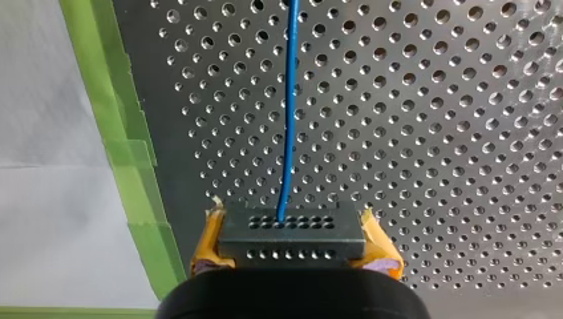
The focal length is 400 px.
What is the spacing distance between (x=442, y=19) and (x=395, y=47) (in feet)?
0.11

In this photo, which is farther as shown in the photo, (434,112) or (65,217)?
(65,217)

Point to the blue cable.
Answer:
(288,112)

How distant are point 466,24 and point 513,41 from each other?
0.110 feet

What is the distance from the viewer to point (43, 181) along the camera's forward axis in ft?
1.25

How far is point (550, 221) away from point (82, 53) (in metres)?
0.40

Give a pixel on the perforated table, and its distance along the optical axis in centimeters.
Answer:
[430,133], 30.5 centimeters

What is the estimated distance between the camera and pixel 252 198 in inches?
14.05

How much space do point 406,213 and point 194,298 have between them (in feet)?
0.99

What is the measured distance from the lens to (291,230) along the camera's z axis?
0.378 ft

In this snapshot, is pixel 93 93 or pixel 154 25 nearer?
pixel 154 25

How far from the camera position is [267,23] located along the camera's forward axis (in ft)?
0.90

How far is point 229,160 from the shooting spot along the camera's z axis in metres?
0.34

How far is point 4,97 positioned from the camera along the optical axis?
0.34 m

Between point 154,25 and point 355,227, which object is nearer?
point 355,227

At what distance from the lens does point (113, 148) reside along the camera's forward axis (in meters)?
0.34

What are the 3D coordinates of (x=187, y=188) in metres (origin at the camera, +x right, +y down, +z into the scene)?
(-0.086, 0.016, 0.359)

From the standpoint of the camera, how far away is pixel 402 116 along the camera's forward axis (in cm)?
30.1

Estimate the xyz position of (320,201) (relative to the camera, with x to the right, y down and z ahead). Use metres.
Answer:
(0.033, 0.027, 0.351)
